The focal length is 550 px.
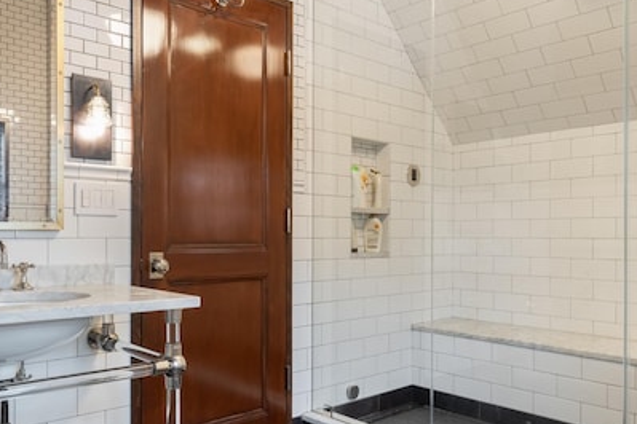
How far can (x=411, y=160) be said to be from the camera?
3.21 meters

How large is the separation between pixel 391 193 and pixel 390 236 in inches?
9.4

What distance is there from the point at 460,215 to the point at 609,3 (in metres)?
1.31

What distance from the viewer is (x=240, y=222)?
2.42m

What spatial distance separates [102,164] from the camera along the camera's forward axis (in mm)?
1950

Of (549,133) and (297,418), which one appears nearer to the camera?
(297,418)

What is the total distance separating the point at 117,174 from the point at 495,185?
2.29 meters

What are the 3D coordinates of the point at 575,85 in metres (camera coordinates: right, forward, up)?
(1.29, 3.00, 0.65)

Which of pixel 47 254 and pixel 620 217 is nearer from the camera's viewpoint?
pixel 47 254

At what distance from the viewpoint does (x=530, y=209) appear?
333cm

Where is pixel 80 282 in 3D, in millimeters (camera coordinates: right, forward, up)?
(-844, 1884, -253)

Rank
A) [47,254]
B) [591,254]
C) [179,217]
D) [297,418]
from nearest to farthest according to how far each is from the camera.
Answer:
1. [47,254]
2. [179,217]
3. [297,418]
4. [591,254]

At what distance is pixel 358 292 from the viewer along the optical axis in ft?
9.68

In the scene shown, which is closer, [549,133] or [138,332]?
[138,332]

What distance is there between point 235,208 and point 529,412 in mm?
1805

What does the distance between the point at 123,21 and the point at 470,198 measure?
2.25 metres

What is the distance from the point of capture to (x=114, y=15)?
201cm

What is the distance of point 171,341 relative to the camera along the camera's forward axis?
63.9 inches

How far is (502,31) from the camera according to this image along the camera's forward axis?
297cm

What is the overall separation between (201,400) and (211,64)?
142 cm

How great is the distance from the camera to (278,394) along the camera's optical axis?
2.56 meters

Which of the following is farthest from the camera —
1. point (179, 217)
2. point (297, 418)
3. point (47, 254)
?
point (297, 418)

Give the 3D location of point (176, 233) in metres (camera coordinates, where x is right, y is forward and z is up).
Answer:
(-0.58, 2.18, -0.09)
